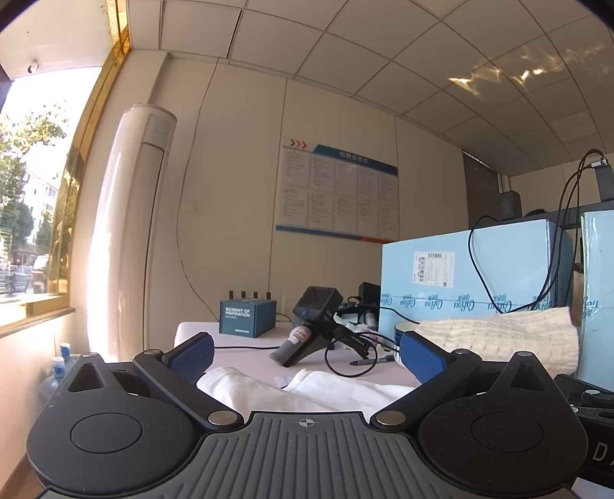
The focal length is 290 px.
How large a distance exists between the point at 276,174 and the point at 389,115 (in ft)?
4.883

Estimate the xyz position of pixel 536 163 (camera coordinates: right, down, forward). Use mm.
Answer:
(3260, -1446, 2932)

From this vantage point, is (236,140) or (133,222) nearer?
(133,222)

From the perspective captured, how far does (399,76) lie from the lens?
203.8 cm

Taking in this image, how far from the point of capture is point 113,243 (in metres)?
1.211

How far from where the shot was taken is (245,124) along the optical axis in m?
2.064

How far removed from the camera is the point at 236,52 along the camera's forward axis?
72.33 inches

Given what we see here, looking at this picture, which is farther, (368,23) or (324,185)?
(324,185)

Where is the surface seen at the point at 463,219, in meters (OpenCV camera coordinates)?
(1.842, -0.542, 3.027)

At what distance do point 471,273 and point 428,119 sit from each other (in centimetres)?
284.7

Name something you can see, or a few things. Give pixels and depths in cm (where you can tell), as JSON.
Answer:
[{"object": "small dark box", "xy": [248, 316], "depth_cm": 77.3}, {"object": "tall white air conditioner", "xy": [131, 230], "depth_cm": 127.9}, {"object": "notice board", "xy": [338, 192], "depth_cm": 235.4}, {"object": "table", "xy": [246, 355], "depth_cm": 59.0}, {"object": "looped cable", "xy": [347, 355]}, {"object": "window", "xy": [35, 184]}]

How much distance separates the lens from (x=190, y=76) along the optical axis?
187.3 centimetres

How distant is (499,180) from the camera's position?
140.52 inches

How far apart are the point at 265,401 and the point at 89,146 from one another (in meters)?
2.318

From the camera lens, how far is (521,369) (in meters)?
0.078

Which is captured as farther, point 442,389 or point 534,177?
point 534,177

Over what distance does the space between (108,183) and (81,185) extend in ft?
2.240

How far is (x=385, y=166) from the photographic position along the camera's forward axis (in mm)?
2572
